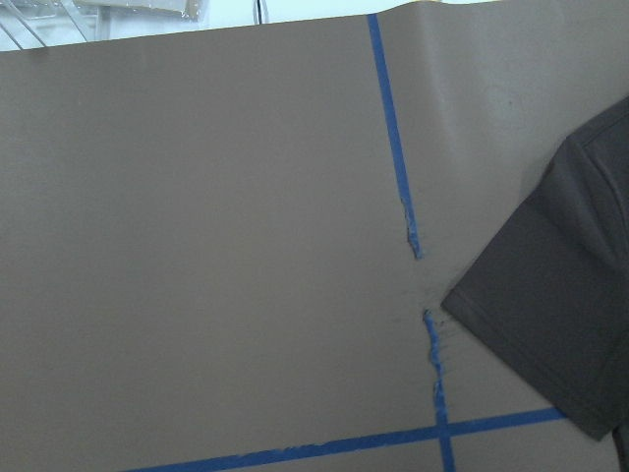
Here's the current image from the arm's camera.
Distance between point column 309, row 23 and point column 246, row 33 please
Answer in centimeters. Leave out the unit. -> 6.5
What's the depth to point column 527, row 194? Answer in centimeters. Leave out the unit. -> 43.0
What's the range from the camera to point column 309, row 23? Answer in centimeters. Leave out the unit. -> 46.6
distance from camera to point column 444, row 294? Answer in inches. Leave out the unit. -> 16.1
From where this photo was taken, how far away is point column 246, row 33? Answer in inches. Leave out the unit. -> 18.2
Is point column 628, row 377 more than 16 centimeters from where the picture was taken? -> Yes.
